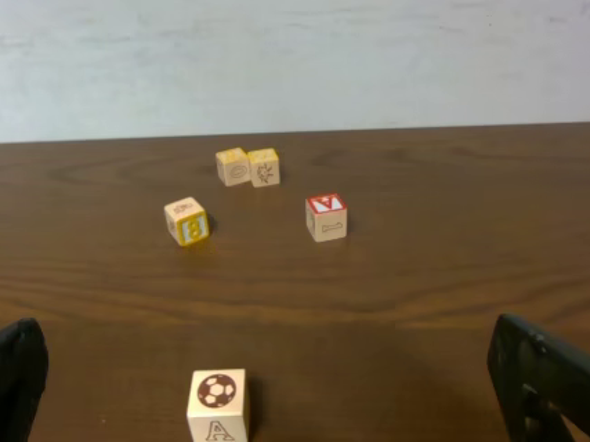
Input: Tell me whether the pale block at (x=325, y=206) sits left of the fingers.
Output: no
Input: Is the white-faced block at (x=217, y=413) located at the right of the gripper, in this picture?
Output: no
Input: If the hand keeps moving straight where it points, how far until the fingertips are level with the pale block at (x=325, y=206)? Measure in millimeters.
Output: 274mm
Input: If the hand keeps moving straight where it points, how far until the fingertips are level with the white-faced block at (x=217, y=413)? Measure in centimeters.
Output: 9cm
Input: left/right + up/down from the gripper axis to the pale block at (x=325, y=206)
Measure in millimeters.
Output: 55mm right, 100mm down
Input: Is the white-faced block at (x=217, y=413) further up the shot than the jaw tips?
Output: no
